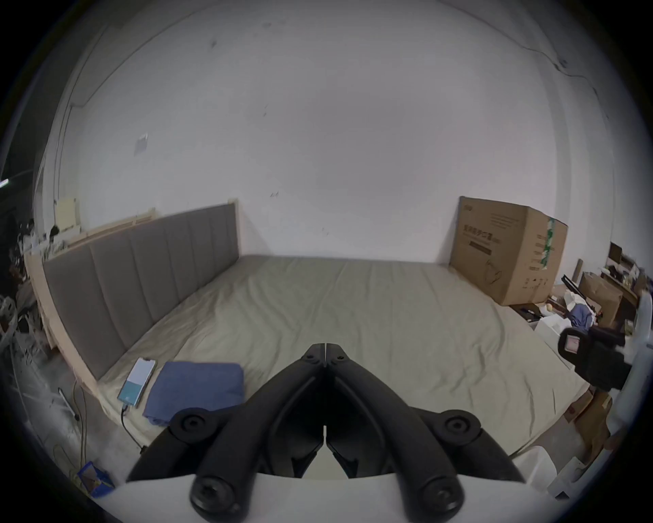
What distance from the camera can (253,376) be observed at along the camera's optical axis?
15.54 inches

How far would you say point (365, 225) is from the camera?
3.838 feet

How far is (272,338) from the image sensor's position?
1.743ft

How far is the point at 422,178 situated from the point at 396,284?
676mm

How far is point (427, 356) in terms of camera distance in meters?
0.475

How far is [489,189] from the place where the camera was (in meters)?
0.951

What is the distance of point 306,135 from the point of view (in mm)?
1015

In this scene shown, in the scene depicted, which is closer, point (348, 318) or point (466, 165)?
point (348, 318)

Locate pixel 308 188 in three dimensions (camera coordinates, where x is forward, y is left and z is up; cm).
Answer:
(112.9, 11.0, 45.7)

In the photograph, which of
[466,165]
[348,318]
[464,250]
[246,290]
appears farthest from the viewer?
[464,250]

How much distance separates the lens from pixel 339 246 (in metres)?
1.233

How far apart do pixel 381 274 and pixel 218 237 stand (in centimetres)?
87.9

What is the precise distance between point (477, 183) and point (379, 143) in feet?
2.330

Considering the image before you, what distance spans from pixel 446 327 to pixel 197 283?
102.8cm

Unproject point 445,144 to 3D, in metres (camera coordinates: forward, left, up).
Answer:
(0.918, -0.743, 0.740)

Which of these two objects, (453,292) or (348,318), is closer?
(348,318)

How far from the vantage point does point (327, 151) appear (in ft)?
3.414

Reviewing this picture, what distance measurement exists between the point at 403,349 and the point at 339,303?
307 millimetres

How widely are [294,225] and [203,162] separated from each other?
34.53 inches

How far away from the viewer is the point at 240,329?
21.60 inches

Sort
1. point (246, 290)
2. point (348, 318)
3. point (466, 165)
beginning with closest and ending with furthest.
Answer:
1. point (348, 318)
2. point (246, 290)
3. point (466, 165)

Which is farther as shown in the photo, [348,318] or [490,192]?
[490,192]

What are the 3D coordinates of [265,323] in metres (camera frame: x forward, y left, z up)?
(0.594, 0.203, -0.199)
